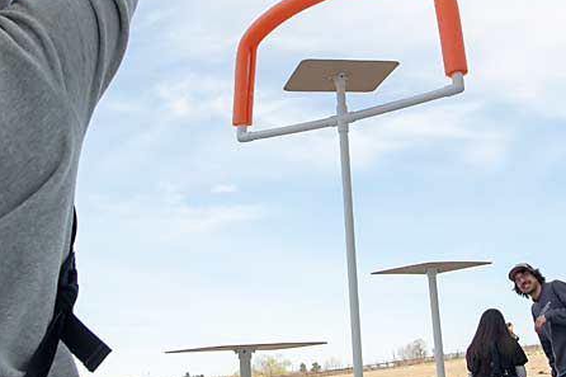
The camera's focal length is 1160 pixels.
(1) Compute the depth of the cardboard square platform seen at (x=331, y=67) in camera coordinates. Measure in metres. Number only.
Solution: 3.53
